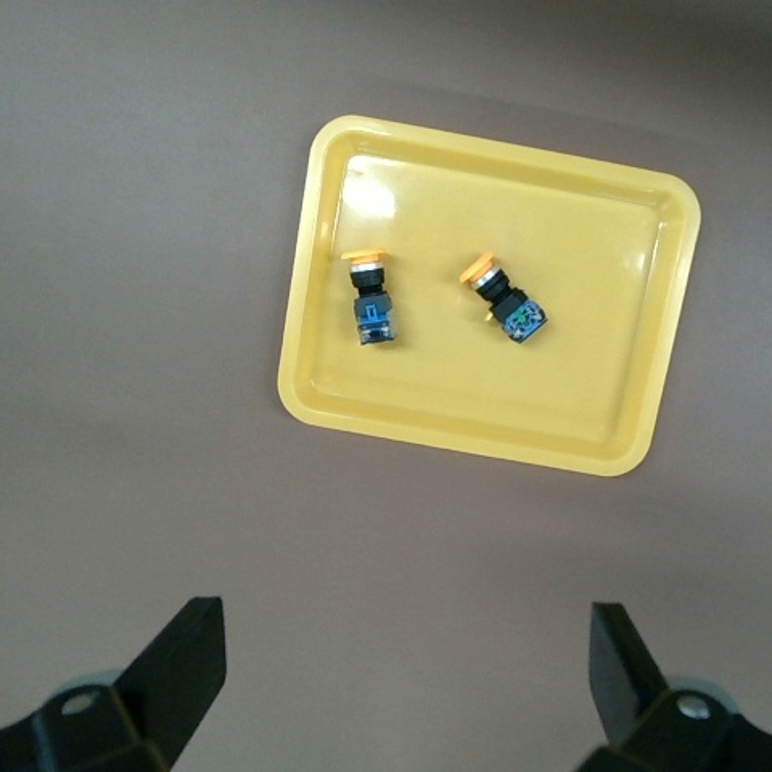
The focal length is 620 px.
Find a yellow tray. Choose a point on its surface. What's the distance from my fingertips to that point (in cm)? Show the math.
Where the fingertips would meet: at (413, 615), depth ≈ 16.4 cm
Yellow tray: at (595, 237), depth ≈ 55.5 cm
Forward = object depth − fingertip depth = 55.5 − 16.4 = 39.1 cm
Right of the fingertips ≈ 13.7 cm
Down from the fingertips ≈ -19.5 cm
Straight-line distance = √(forward² + right² + down²) = √(39.1² + 13.7² + (-19.5)²) = 45.8 cm
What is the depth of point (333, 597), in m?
0.600
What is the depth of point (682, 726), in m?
0.099
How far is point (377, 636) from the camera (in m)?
0.605
